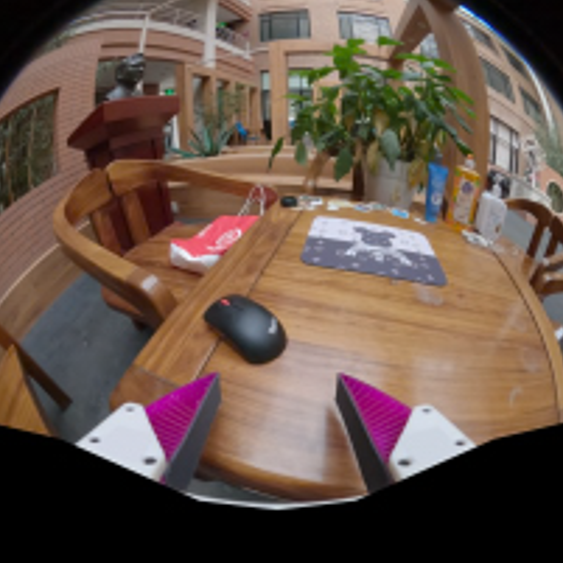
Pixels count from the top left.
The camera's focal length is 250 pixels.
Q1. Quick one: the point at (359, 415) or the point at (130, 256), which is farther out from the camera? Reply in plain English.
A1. Ranking the point at (130, 256) and the point at (359, 415) by depth, the farther comes out as the point at (130, 256).

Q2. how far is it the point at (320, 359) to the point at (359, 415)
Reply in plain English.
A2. The distance of the point at (320, 359) from the point at (359, 415) is about 137 mm.

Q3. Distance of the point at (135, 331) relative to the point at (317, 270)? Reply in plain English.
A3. Taking depth into account, the point at (317, 270) and the point at (135, 331) are 1021 mm apart.

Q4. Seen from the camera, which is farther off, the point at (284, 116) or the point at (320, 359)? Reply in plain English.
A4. Out of the point at (284, 116) and the point at (320, 359), the one further from the camera is the point at (284, 116).

